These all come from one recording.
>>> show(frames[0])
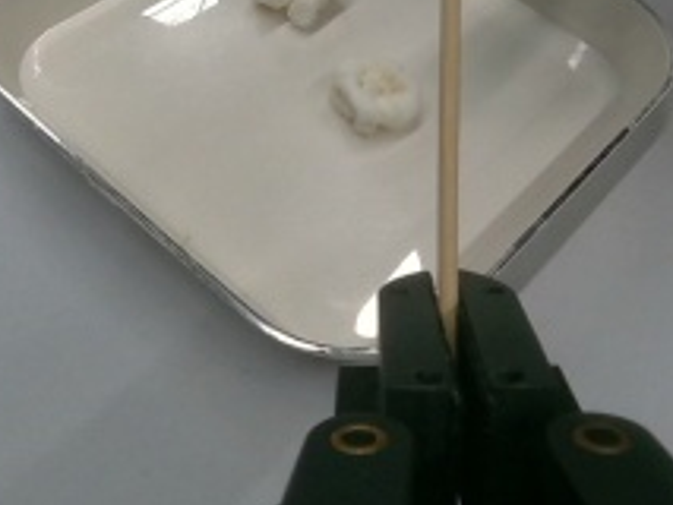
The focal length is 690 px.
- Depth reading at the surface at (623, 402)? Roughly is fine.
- 0.15 m from the camera.
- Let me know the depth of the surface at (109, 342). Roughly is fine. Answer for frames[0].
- Roughly 0.15 m.
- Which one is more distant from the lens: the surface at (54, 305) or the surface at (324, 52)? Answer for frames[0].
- The surface at (324, 52) is deeper.
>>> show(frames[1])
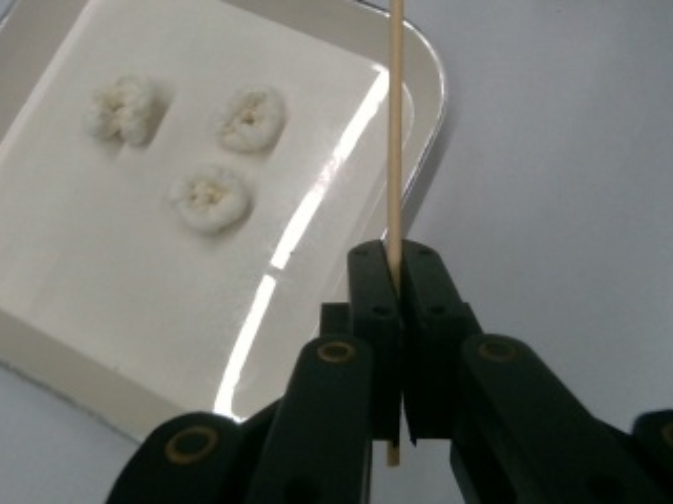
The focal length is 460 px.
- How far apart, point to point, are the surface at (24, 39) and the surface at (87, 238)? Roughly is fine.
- Approximately 0.07 m.
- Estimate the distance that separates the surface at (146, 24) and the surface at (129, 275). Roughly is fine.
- Around 0.09 m.
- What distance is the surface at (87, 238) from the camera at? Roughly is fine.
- The camera is 0.16 m from the surface at (87, 238).
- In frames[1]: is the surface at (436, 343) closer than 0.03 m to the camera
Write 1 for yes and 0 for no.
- 0
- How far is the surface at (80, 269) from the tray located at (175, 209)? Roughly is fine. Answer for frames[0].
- 0.03 m
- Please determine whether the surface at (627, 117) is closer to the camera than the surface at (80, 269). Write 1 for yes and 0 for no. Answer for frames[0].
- 0
